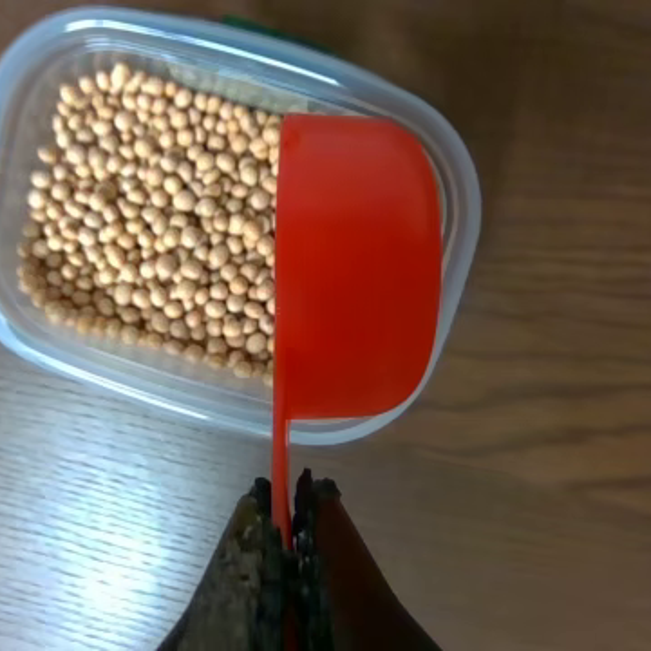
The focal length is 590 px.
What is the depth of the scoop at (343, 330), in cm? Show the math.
Real size: about 2.9 cm
Opposite edges: (276, 329), (435, 332)
Apparent size = sqrt((435 - 276)^2 + (332 - 329)^2) = 159 px
Distance from the camera = focal length * real size / apparent size = 590 * 2.9 / 159 = 10.8 cm
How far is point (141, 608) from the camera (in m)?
0.29
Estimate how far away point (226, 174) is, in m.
0.21
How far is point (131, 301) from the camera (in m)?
0.21
